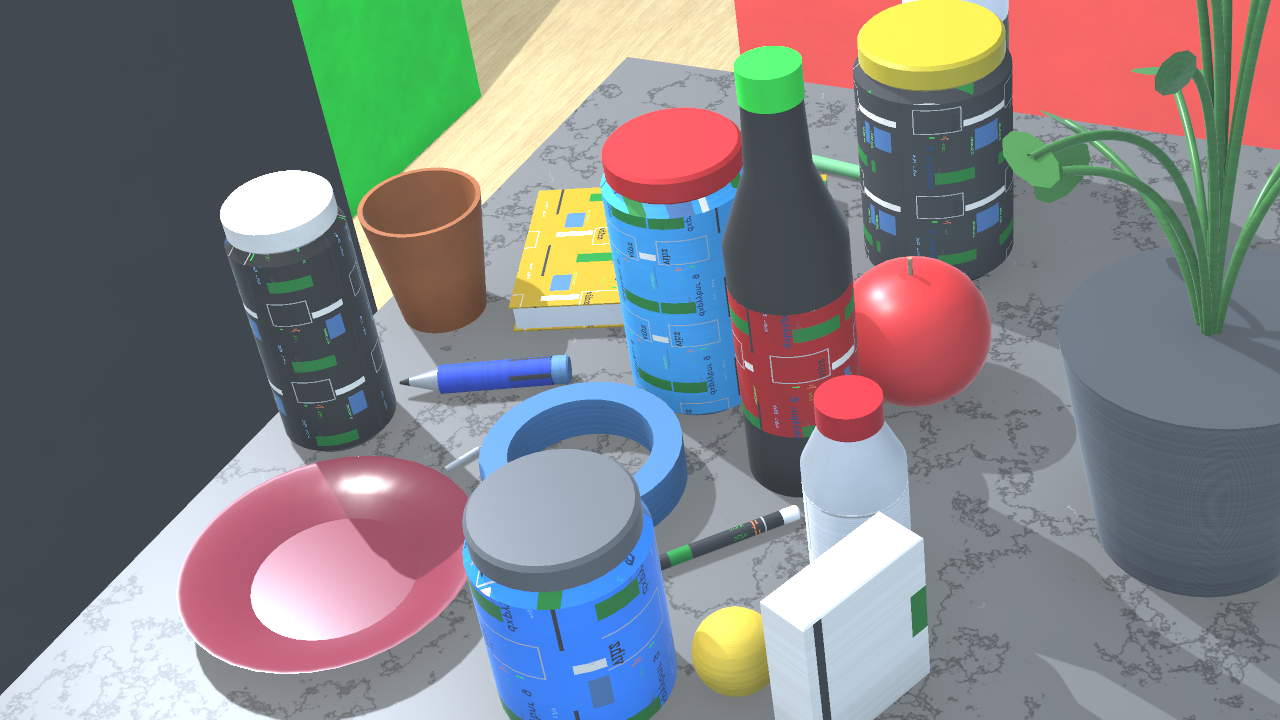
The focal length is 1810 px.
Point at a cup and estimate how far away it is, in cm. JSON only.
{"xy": [431, 260], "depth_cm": 102.0}
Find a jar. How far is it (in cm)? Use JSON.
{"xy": [308, 309], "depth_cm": 92.2}
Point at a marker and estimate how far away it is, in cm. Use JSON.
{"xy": [495, 375], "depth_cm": 100.0}
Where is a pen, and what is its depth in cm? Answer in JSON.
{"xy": [729, 537], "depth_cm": 88.4}
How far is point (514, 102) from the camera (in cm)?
296.4
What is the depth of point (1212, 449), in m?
0.745
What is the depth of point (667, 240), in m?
0.894
